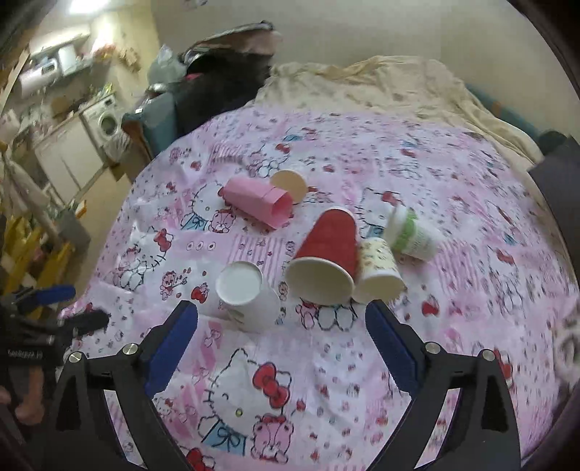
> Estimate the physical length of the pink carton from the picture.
Around 0.127 metres
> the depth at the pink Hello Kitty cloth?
Around 0.204 metres
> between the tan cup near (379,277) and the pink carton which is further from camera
The pink carton
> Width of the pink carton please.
Around 0.064 metres
